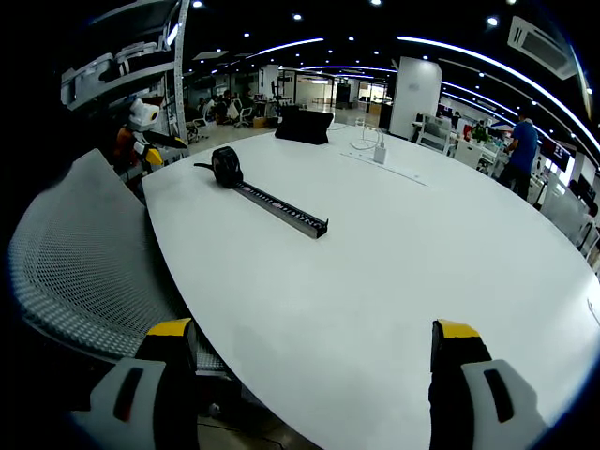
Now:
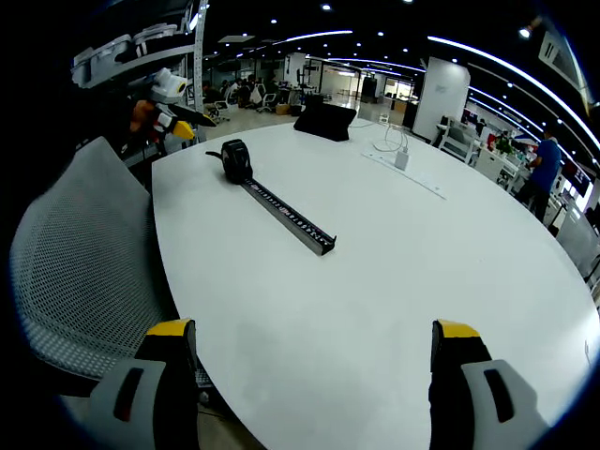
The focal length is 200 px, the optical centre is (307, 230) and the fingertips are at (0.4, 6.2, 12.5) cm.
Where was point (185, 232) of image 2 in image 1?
[183, 235]
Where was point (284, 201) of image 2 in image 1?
[276, 197]
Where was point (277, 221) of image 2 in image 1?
[271, 214]
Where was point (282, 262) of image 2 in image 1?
[281, 247]
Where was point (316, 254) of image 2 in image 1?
[310, 237]
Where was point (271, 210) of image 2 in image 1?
[264, 206]
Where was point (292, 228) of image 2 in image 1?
[285, 218]
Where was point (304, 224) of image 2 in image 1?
[297, 214]
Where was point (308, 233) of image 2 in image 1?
[302, 221]
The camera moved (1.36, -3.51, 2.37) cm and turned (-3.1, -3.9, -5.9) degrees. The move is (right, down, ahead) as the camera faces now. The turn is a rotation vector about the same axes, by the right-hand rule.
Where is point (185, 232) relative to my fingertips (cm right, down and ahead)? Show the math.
Same point in image 1: (183, 235)
Lens distortion: too large to triangulate
Depth by eye: about 28.6 cm
Right of the camera: about -20.3 cm
Down from the camera: about 0.3 cm
Offset = (right, down, depth) - fingertips = (-20.3, 0.3, 28.6) - (0.4, 6.2, 12.5) = (-20.7, -5.9, 16.1) cm
If I closed now, would that point be between the fingertips? no
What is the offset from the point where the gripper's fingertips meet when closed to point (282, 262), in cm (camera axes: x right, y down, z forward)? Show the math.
Same point in image 1: (281, 247)
Lens distortion: small
Corrected for the turn = (281, 247) rotated by (3.1, 3.9, 5.9) degrees = (294, 234)
Parallax in y = 234 - 262 = -28 px
Pixels from centre = 234 - 230 = 4 px
Depth = (focal length * move down - pixels from centre * move ahead) / parallax = (200 * (-3.51) - 4 * 2.37) / (-28) = (-702 - 9.48) / (-28) = -711.48 / (-28) = 25.4 cm
Right of the camera = (x - centre x) * depth / focal length = (282 - 307) * 25.4 / 200 = -3.2 cm
Down from the camera = (y - centre y) * depth / focal length = (262 - 230) * 25.4 / 200 = 4.1 cm
Offset = (right, down, depth) - fingertips = (-3.2, 4.1, 25.4) - (0.4, 6.2, 12.5) = (-3.6, -2.1, 12.9) cm
If I closed now, would that point be between the fingertips? no
